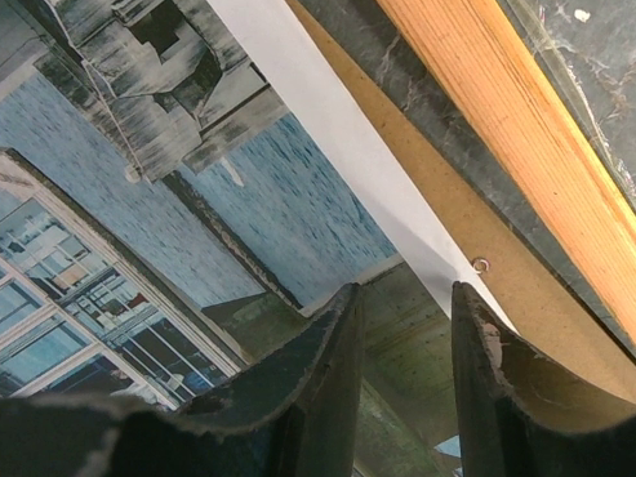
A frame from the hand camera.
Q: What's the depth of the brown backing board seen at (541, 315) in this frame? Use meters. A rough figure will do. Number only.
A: 0.15
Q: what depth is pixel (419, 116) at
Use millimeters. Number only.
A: 134
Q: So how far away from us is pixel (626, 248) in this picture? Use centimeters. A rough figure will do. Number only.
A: 13
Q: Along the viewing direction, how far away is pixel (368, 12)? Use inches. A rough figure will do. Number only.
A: 5
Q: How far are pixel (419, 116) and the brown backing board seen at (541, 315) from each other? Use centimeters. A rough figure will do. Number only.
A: 7
